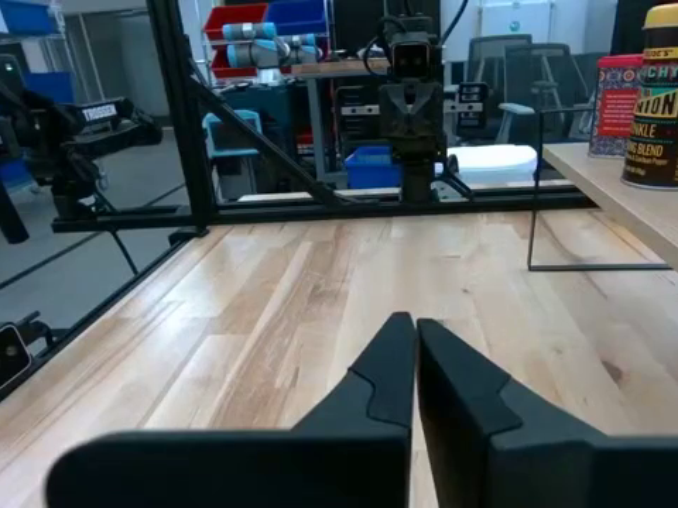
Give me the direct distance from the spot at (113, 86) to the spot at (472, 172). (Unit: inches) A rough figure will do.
About 159 inches, straight-line.

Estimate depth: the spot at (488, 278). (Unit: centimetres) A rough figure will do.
That's 51 centimetres.

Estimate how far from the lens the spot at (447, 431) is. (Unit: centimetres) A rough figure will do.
Somewhere near 8 centimetres.

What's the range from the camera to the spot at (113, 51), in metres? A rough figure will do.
Roughly 4.38 metres from the viewpoint.

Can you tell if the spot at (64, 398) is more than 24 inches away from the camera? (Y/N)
N

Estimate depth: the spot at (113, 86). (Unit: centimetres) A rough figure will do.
Depth: 448 centimetres.

